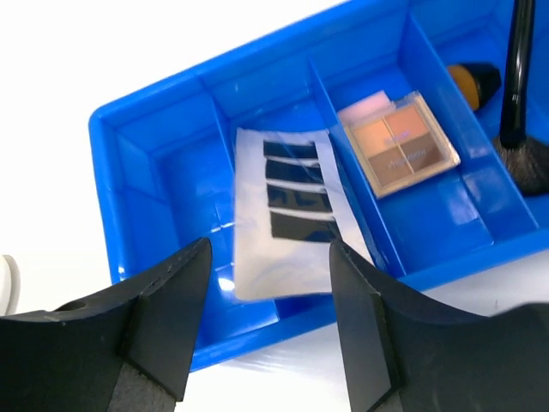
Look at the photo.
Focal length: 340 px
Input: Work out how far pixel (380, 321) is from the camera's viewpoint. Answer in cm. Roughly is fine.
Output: ~7 cm
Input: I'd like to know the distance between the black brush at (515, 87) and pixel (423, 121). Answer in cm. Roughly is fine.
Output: ~6 cm
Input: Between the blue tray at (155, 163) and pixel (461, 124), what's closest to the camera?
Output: pixel (461, 124)
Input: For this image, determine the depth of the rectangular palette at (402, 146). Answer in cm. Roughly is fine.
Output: ~26 cm
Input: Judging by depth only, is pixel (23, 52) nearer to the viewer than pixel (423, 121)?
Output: no
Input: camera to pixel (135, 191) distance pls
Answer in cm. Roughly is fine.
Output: ~26 cm
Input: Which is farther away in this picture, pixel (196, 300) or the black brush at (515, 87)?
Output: the black brush at (515, 87)
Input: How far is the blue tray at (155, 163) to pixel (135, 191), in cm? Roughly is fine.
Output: ~6 cm
